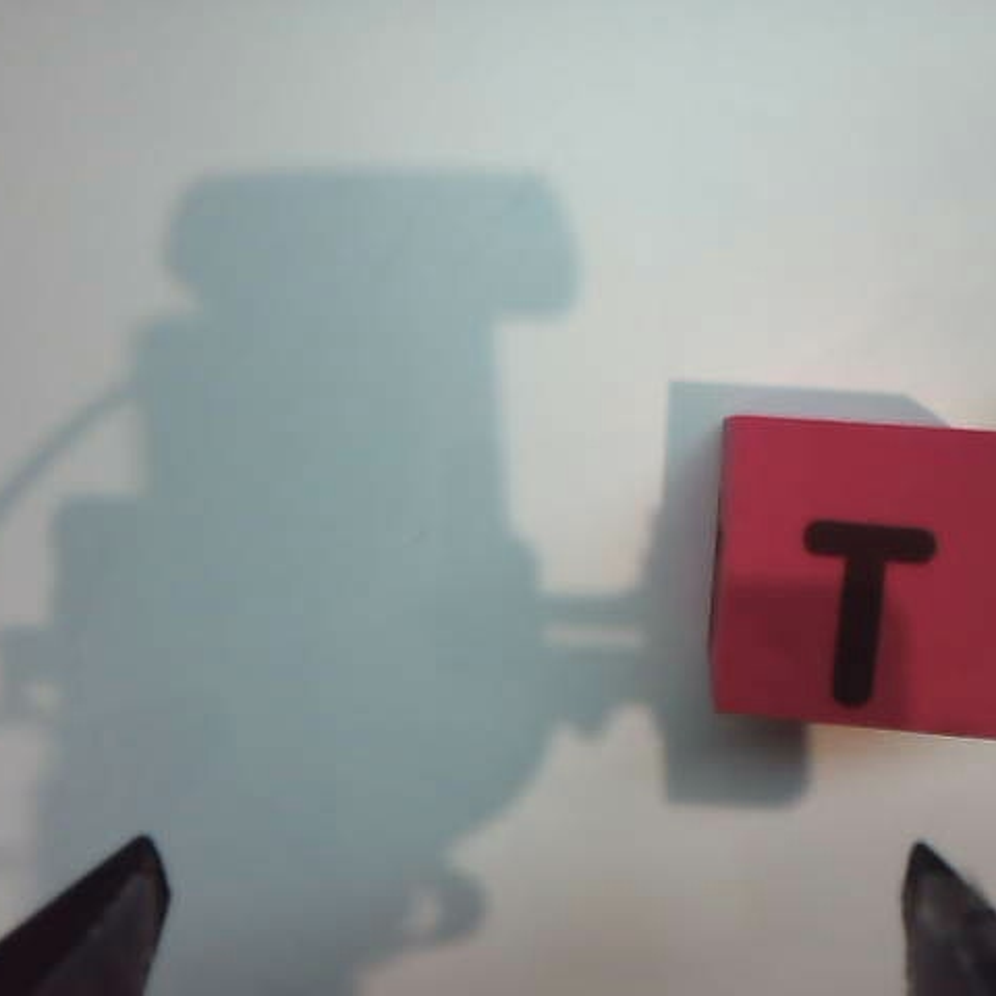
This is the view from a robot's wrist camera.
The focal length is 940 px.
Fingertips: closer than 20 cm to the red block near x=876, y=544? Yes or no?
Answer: Yes
